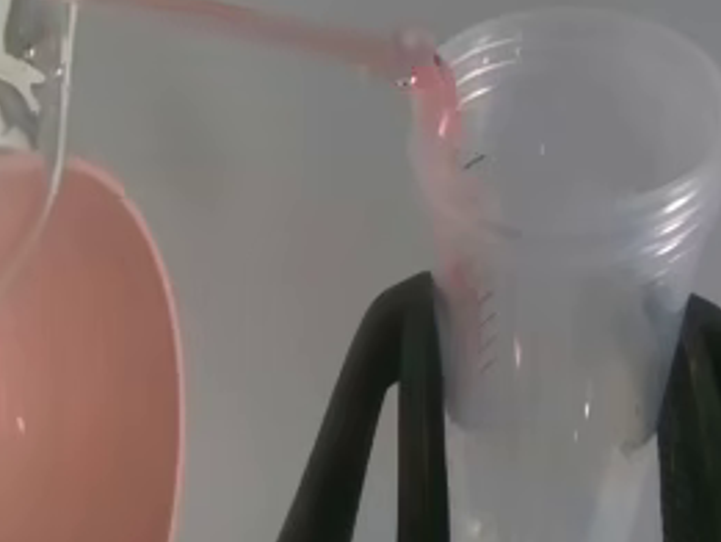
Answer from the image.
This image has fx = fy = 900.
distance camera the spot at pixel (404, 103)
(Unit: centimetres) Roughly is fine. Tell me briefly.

29 cm or so.

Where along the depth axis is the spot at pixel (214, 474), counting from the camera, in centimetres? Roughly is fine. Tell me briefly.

Close to 33 cm.

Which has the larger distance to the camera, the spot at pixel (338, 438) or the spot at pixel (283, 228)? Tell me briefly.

My answer is the spot at pixel (283, 228).

